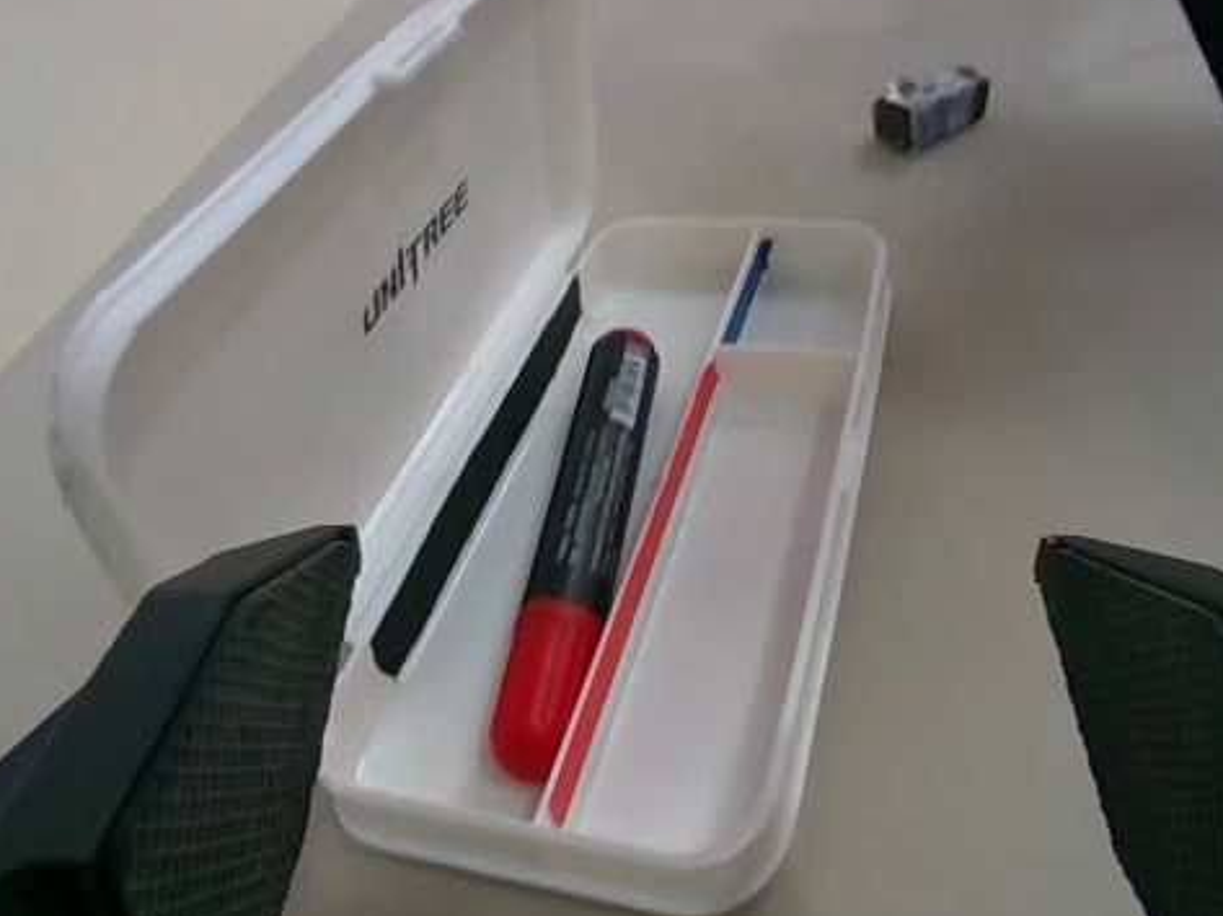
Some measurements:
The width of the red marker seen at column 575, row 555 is 0.7 in.
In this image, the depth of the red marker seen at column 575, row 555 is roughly 8.5 in.
